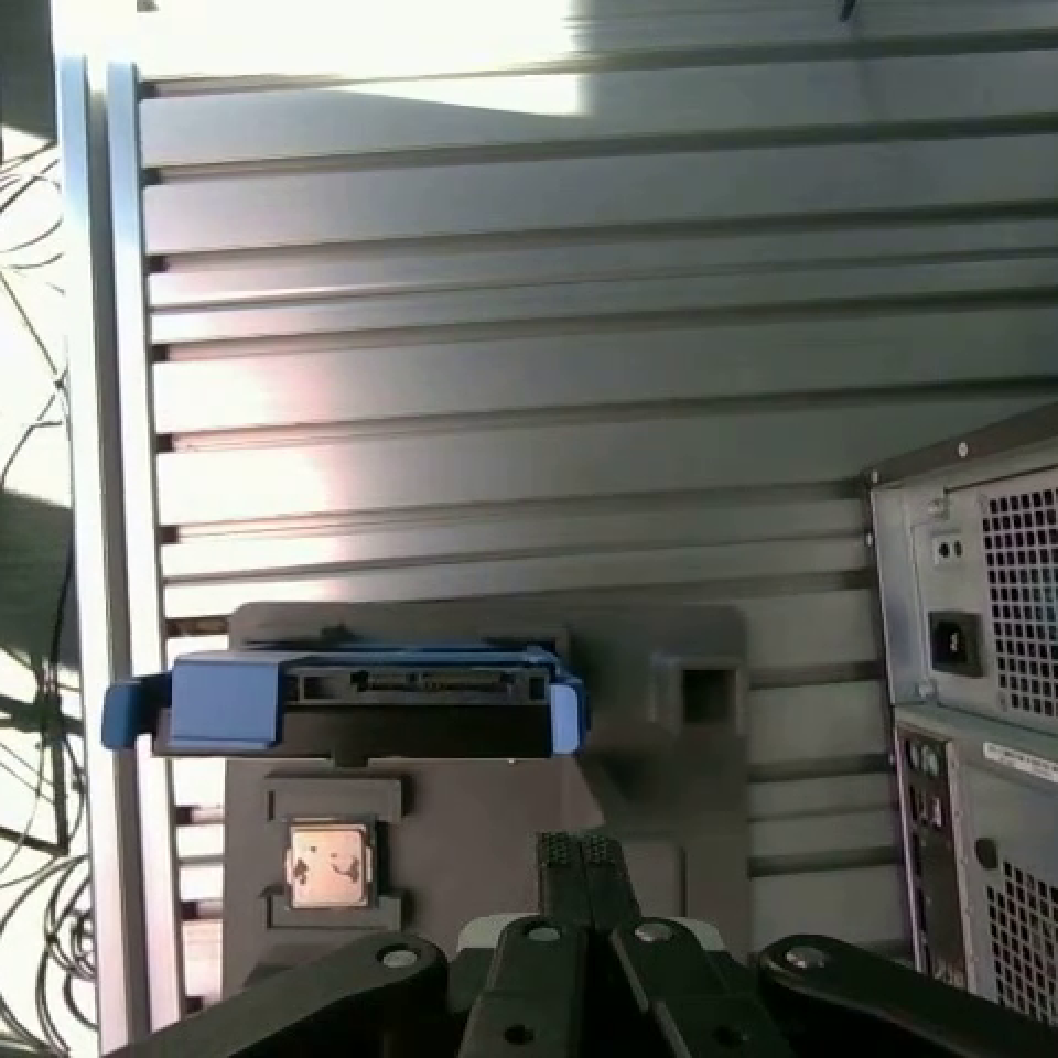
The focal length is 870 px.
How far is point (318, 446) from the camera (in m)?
0.378
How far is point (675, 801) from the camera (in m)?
0.368
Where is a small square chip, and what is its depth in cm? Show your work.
Location: (331, 854)
Endpoints: (285, 865), (371, 865)
Apparent span = 371 − 285 = 86 px
True span ≈ 3.4 cm
Depth = focal length × true span ÷ apparent span = 870 × 3.4 ÷ 86 = 34.4 cm
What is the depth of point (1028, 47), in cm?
39.5
